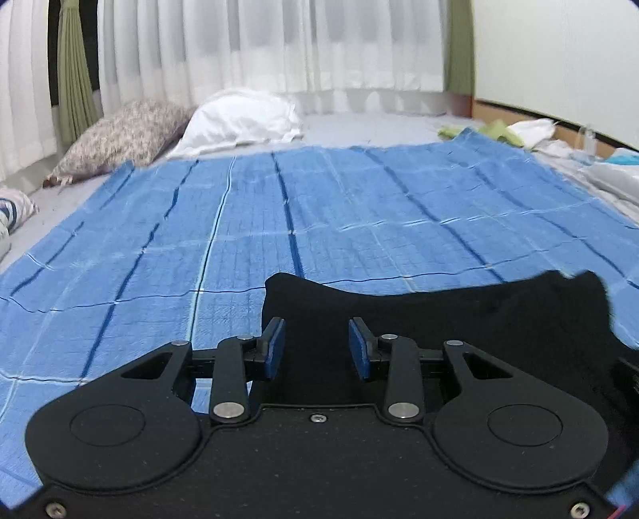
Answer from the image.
distant one of the surface at (366, 8), the surface at (526, 212) = The surface at (366, 8).
depth of the surface at (364, 22) = 124.4 centimeters.
the surface at (175, 187) depth estimate = 55.6 centimeters.
d(the surface at (364, 22), the surface at (526, 212)) = 142.0 centimeters.
distance camera to the surface at (433, 91) = 148.0 centimeters.
farther of the surface at (256, 308) and the surface at (83, 230) = The surface at (83, 230).
